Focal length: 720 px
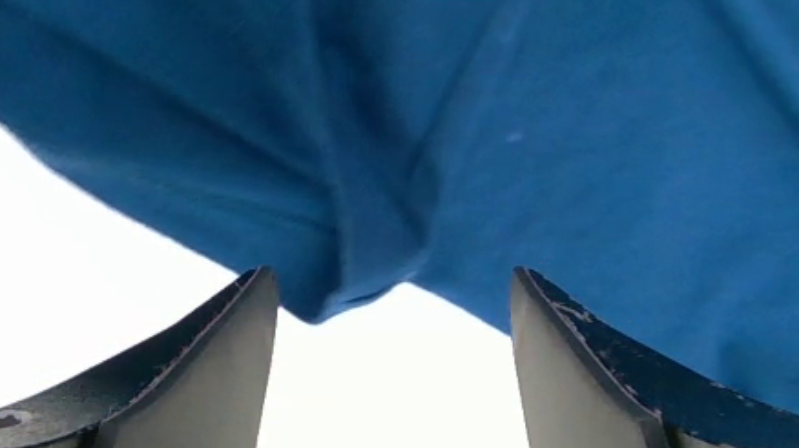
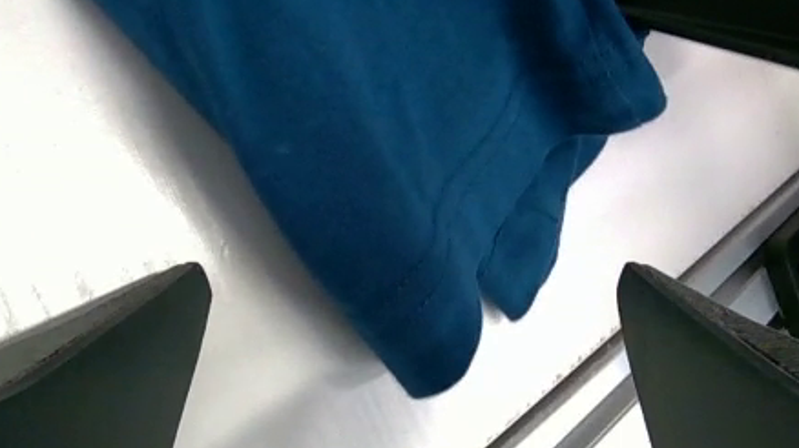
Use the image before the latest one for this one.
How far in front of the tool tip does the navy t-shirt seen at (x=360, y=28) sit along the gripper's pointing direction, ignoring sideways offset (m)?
Around 0.068 m forward.

